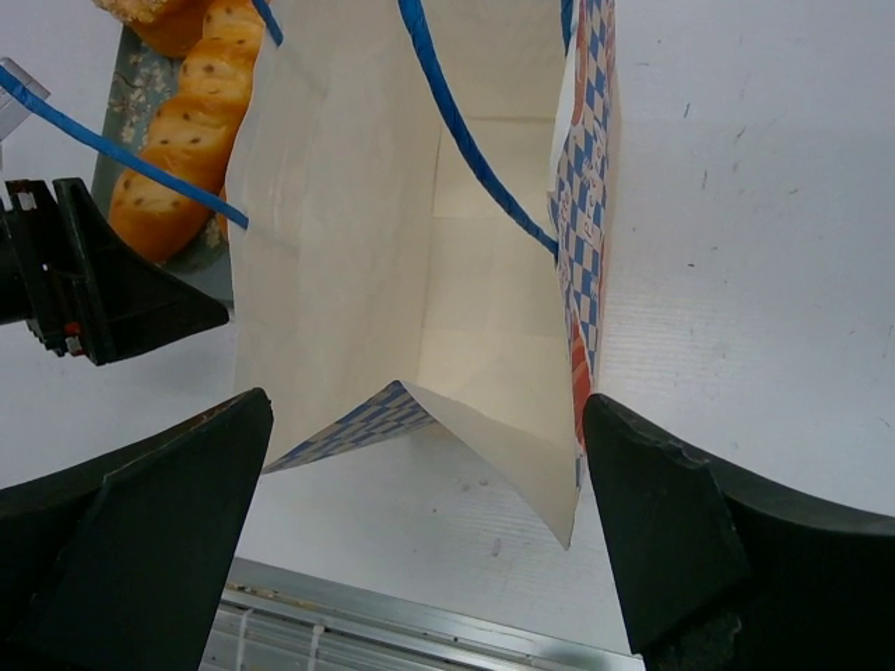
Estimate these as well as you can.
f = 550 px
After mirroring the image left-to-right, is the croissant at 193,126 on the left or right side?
Right
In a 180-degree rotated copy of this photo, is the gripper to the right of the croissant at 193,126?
No
